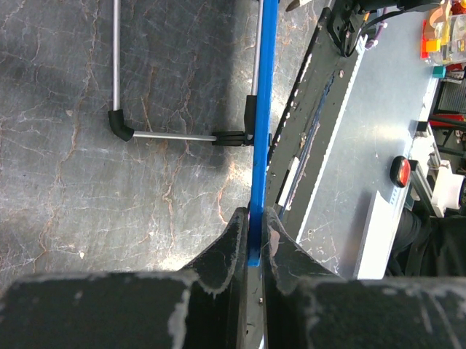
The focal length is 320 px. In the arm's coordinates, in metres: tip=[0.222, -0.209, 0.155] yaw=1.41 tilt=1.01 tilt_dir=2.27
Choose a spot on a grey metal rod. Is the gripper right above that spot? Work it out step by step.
Grey metal rod: pixel (143, 134)
Going straight down, the gripper lands at: (119, 175)
Gap right in the image ≈ 0.021 m
Gap up in the image ≈ 0.032 m
Image right, in the arm's axes = (cos(yaw), sin(yaw)) = (cos(1.41), sin(1.41)) = (0.160, 0.987)
Image up, in the arm's axes = (-sin(yaw), cos(yaw)) = (-0.987, 0.160)
Move = gap right * image right + gap up * image up = 0.021 * (0.160, 0.987) + 0.032 * (-0.987, 0.160) = (-0.028, 0.026) m
Goal = tip + move = (0.222, -0.209) + (-0.028, 0.026) = (0.194, -0.183) m
Distance to move = sqrt((-0.028)^2 + 0.026^2) = 0.038 m
Lined up (within 0.02 m)? 0.038 >= 0.02, so no
